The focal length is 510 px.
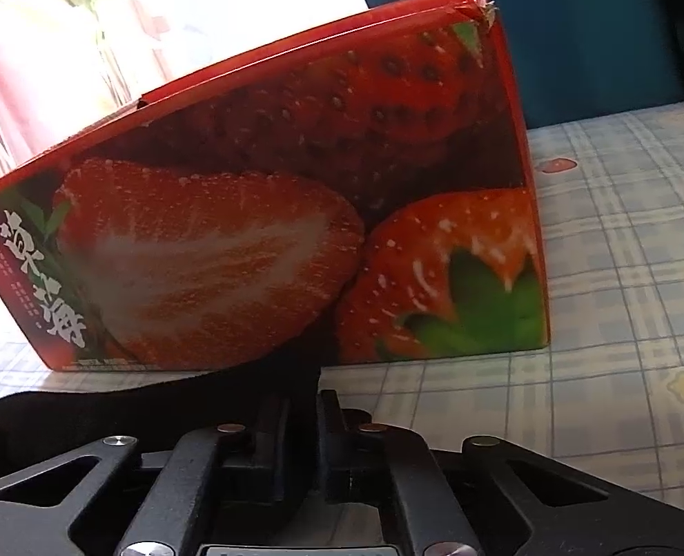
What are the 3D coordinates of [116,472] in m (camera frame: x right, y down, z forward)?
(-0.036, 0.031, 0.074)

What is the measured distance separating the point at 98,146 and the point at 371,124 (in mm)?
113

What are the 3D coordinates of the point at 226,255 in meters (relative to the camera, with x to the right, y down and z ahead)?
(-0.046, -0.009, 0.205)

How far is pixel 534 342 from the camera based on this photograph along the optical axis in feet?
0.631

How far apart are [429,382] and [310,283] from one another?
61 millimetres

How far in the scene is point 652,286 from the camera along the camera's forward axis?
0.651ft

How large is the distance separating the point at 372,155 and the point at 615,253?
0.462 ft

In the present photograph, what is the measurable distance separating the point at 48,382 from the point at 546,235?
318 mm

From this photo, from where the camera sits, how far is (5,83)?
0.608 metres

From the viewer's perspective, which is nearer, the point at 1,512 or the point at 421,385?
the point at 1,512

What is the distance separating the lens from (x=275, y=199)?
0.606ft

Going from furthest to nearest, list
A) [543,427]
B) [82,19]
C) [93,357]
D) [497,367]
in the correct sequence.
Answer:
1. [82,19]
2. [93,357]
3. [497,367]
4. [543,427]

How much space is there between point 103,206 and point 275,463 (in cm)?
16.4

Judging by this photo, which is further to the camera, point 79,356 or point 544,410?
point 79,356

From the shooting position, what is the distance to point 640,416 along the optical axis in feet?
0.489

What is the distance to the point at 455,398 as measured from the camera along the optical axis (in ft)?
0.619

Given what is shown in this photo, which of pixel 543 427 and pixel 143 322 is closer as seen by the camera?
pixel 543 427

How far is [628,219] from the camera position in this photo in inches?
9.78

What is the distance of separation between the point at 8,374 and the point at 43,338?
8.3 cm

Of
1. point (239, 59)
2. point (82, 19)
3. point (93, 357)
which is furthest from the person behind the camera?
point (82, 19)

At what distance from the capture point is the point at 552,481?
78mm

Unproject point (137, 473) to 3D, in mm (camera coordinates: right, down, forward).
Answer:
(-35, 34, 79)

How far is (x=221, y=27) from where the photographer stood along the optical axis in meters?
1.817
